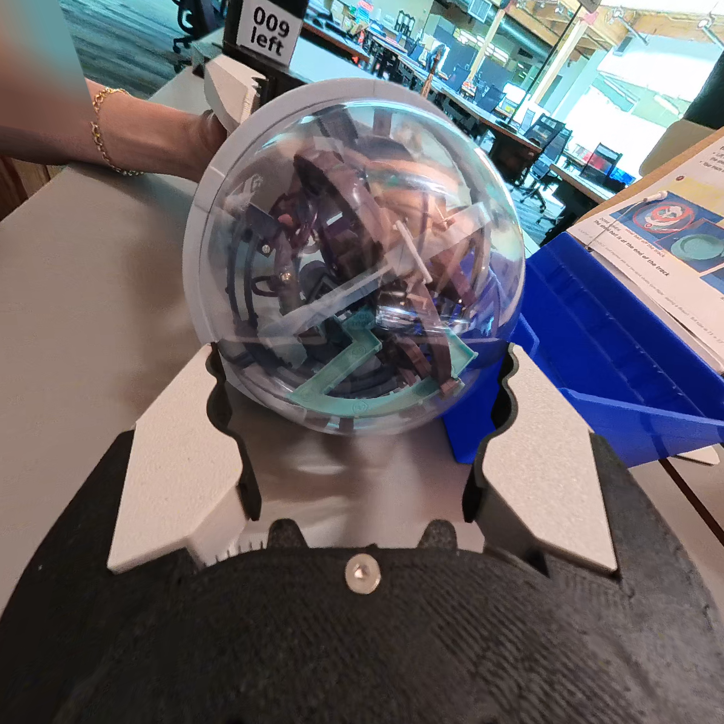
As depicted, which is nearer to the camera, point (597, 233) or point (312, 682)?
point (312, 682)

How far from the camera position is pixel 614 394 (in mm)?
296

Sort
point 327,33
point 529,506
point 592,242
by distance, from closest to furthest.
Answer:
point 529,506, point 592,242, point 327,33

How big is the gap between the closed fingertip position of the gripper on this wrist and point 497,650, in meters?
0.125

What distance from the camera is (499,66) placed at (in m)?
4.830

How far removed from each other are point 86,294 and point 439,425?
0.255 metres

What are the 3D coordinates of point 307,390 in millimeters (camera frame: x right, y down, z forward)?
(-22, 11, 121)

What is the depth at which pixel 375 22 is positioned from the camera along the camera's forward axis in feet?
14.708

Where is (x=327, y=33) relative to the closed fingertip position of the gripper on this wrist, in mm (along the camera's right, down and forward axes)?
(-245, -2344, 2027)

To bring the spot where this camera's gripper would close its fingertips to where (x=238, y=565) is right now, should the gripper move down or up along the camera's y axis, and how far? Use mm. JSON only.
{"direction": "down", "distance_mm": 48}

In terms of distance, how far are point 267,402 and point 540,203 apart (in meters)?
5.898

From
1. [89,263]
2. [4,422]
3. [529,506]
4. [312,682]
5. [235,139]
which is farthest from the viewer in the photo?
[89,263]

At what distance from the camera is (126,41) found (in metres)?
2.712

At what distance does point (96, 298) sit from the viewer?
192 mm

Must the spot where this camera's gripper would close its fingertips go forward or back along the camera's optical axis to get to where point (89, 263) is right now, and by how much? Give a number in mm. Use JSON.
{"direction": "forward", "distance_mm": 55}

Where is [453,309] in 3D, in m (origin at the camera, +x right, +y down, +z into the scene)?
(0.035, -0.020, 0.115)

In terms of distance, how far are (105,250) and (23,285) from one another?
0.055 metres

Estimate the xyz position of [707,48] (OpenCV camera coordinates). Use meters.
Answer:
(4.643, -4.222, 4.085)

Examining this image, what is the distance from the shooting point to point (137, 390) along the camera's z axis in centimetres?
16.7

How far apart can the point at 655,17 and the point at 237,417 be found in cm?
784.2

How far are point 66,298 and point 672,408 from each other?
17.90 inches

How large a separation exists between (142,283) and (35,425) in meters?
0.111

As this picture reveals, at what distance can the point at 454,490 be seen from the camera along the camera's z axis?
0.668 feet

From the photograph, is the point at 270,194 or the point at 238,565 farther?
the point at 270,194

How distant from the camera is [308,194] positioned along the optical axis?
111 millimetres

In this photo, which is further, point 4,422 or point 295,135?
point 4,422

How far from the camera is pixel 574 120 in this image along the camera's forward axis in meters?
4.767
